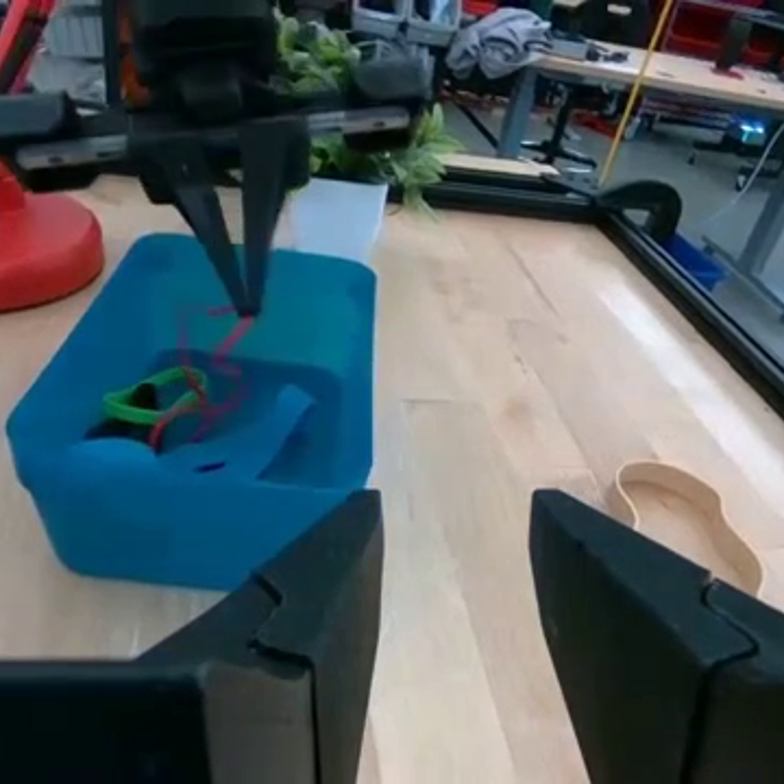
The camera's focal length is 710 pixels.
In the pointing direction, the distance still to close between the jaws and the small potted plant at (340, 203) is 16.1 inches.
Lining up the fingers on the small potted plant at (340, 203) means moving them 1.7 inches to the left and 0.4 inches up.
Distance from the claw tips to the teal-blue bin at (179, 515) is estimated at 6.5 inches.
